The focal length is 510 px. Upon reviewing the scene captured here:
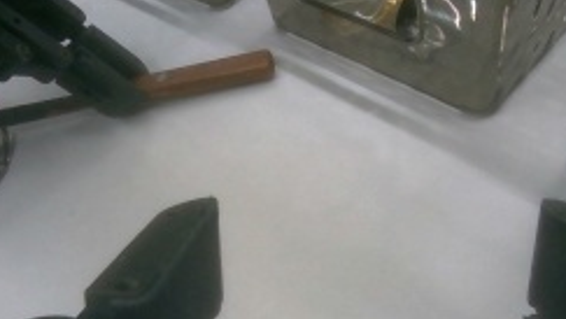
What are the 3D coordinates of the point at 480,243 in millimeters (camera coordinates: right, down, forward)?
(79, 33, 193)

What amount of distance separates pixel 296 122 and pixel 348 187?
0.168 feet

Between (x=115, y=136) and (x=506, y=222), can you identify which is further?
(x=115, y=136)

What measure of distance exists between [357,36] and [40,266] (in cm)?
18.8

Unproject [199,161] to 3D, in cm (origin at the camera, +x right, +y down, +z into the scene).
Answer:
(-4.1, 0.2, 26.0)

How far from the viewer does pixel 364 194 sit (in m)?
0.222

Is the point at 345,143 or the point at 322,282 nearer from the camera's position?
the point at 322,282

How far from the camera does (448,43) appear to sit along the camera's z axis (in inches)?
8.35

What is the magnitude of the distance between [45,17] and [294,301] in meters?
0.194

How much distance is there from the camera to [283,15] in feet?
0.974

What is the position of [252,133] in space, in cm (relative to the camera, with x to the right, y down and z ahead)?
(-1.5, -1.3, 26.3)

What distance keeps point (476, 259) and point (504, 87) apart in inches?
3.29

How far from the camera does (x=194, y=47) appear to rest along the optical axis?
32.3 cm

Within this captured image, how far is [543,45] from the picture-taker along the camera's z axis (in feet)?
0.772

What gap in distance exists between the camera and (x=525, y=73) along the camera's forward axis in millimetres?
235

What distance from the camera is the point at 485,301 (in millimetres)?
178

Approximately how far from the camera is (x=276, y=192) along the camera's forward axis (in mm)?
235

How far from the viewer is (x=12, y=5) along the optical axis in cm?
26.5

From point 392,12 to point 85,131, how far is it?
0.184 m

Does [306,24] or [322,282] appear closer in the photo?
[322,282]

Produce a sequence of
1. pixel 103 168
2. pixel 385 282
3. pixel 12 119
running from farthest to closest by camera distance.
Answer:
pixel 12 119, pixel 103 168, pixel 385 282

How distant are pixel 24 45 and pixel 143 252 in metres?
0.194

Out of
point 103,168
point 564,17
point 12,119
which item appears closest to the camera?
point 564,17
